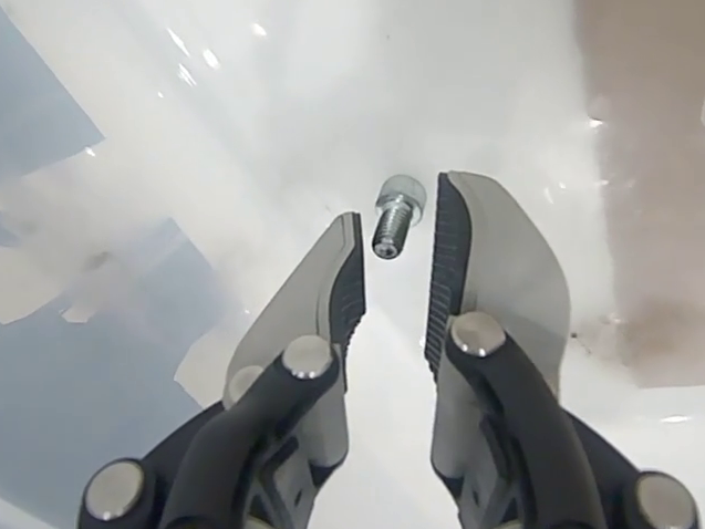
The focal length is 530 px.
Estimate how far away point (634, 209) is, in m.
0.134
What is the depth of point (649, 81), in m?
0.113
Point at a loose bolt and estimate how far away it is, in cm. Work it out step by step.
Pixel: (390, 231)
Opposite edges: (382, 259), (410, 176)
Size in the image = √((410 - 382)² + (259 - 176)²) = 88 px
Actual size ≈ 2.4 cm
Depth = focal length · actual size / size in the image = 530 · 2.4 / 88 = 14.5 cm
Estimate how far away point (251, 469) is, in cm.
7.1
